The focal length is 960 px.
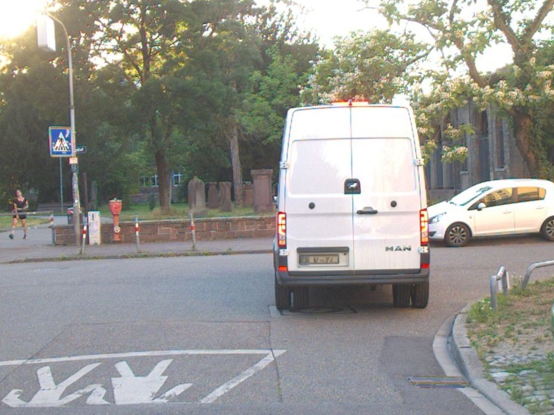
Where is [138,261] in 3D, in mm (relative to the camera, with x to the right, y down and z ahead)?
(-3496, 1292, 24192)

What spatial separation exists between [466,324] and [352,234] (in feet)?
5.99

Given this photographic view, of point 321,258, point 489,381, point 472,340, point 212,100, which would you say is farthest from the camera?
point 212,100

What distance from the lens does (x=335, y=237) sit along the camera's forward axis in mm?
11727

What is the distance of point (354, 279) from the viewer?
11601mm

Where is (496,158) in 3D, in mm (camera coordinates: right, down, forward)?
(10388, -2195, 45285)

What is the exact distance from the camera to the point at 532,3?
98.7 ft

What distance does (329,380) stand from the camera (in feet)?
27.1

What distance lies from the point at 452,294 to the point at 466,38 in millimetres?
12887

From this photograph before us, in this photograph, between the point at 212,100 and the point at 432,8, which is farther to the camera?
the point at 212,100

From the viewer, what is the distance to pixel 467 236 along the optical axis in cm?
2451

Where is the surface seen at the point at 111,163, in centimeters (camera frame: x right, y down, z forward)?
(-1231, -310, 7087)

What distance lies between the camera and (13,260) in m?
26.4

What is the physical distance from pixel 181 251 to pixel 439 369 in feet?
57.6

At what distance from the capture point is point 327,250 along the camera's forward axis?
11.7 metres

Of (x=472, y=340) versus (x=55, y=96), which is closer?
(x=472, y=340)

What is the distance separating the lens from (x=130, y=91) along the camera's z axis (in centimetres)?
4453

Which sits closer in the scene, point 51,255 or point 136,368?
point 136,368

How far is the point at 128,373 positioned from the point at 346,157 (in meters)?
4.35

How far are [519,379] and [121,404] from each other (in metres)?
3.25

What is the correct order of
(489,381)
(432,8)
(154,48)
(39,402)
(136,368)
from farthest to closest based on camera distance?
(154,48) > (432,8) > (136,368) > (489,381) > (39,402)

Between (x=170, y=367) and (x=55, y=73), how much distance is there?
36434mm

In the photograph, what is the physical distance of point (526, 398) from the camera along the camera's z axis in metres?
7.35
